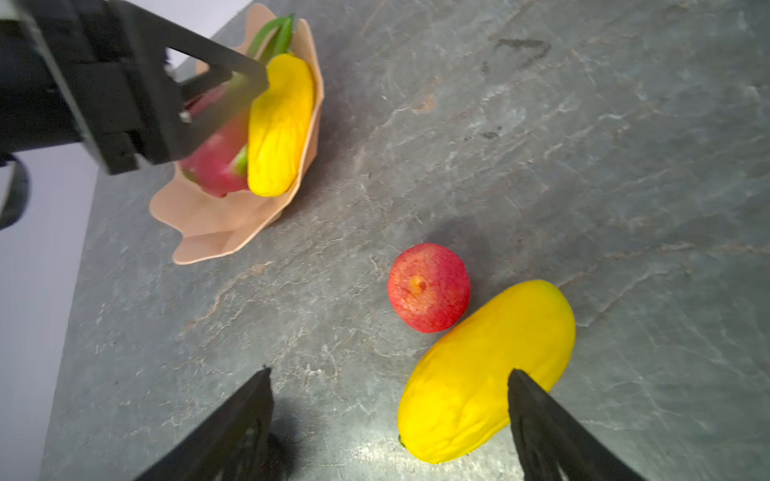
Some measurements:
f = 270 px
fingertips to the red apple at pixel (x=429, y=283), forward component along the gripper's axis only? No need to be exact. Looks like 7 centimeters.
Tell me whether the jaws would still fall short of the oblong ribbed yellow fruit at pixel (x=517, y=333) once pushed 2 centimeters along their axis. Yes
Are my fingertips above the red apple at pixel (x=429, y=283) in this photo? No.
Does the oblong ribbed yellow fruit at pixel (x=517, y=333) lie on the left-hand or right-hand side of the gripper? Right, judging by the image.
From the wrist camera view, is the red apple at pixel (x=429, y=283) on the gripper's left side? No
